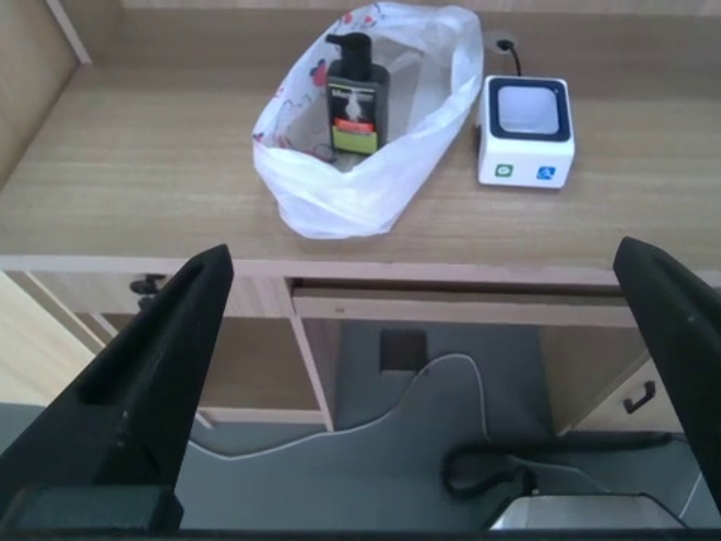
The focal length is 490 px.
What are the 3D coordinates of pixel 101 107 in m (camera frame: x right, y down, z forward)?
(-0.316, -0.198, 0.621)

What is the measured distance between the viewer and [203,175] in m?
0.552

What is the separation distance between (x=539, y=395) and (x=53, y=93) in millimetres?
1030

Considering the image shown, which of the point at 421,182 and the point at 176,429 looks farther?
the point at 421,182

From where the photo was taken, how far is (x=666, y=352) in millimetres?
104

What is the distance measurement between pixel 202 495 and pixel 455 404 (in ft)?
1.823

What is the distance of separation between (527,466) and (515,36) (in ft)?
2.630

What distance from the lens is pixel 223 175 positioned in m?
0.551

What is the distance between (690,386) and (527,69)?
0.643 metres

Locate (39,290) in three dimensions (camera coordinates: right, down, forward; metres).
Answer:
(-0.411, 0.027, 0.650)

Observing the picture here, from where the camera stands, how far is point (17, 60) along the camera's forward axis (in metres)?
0.585

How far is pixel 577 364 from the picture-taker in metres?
0.923

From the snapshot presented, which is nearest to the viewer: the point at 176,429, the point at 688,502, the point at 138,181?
the point at 176,429

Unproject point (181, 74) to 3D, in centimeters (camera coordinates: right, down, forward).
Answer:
(-23.3, -25.3, 65.8)

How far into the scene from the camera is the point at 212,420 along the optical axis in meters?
1.061

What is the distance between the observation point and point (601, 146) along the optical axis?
0.564 meters

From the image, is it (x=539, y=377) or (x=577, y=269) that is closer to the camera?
(x=577, y=269)

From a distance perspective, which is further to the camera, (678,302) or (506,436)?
(506,436)

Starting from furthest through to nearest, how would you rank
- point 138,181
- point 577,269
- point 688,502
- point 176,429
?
point 688,502 > point 138,181 > point 577,269 > point 176,429

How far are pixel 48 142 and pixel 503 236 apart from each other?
0.523 m

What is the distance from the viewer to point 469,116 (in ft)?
1.929

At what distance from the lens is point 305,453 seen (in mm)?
1044

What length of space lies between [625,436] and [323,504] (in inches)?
25.43
